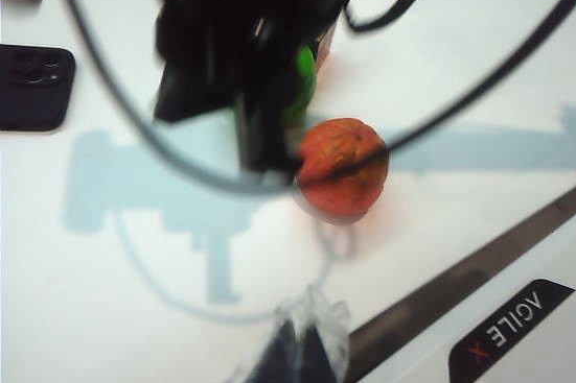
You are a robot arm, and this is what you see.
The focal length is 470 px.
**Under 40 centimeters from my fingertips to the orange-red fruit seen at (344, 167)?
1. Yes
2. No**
1.

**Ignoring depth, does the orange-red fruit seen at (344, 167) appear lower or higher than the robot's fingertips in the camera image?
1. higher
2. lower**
1.

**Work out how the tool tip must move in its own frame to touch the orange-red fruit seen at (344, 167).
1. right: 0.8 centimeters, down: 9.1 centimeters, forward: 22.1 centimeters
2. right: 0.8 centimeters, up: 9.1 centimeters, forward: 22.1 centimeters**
1.

